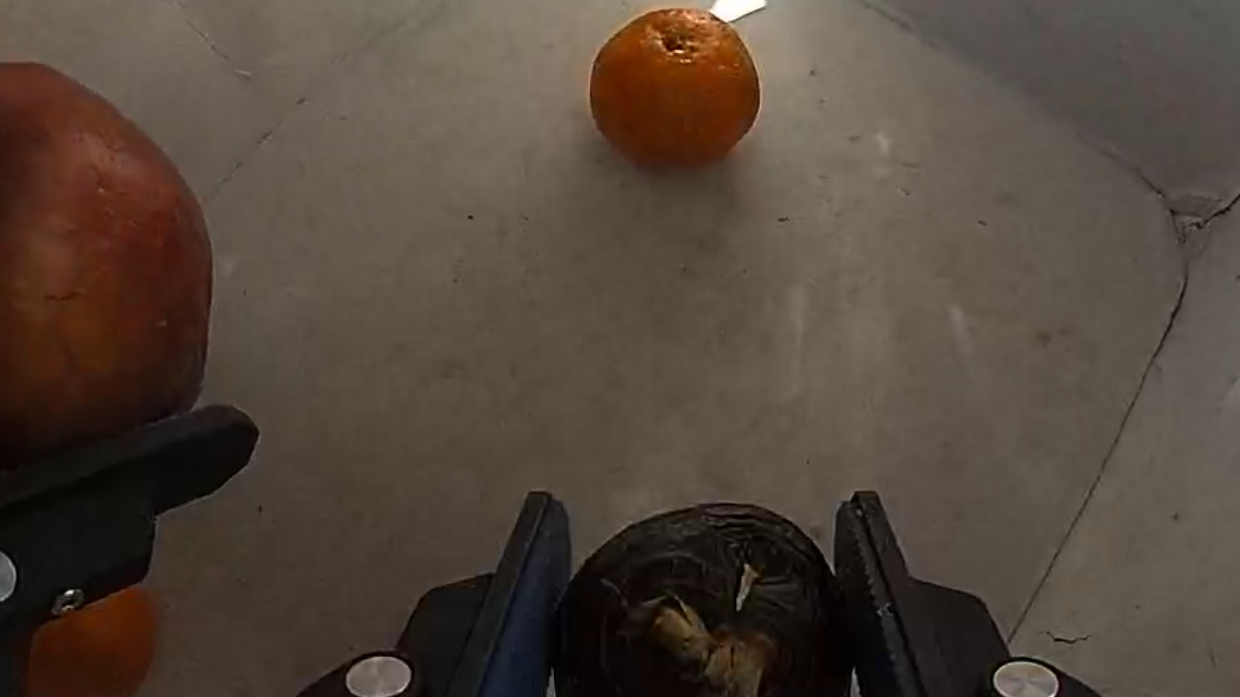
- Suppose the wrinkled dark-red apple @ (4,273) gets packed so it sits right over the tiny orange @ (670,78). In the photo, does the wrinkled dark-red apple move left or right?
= right
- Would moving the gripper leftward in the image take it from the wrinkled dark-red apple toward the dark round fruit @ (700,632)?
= no
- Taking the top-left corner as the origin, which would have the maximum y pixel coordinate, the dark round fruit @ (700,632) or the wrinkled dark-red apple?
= the dark round fruit
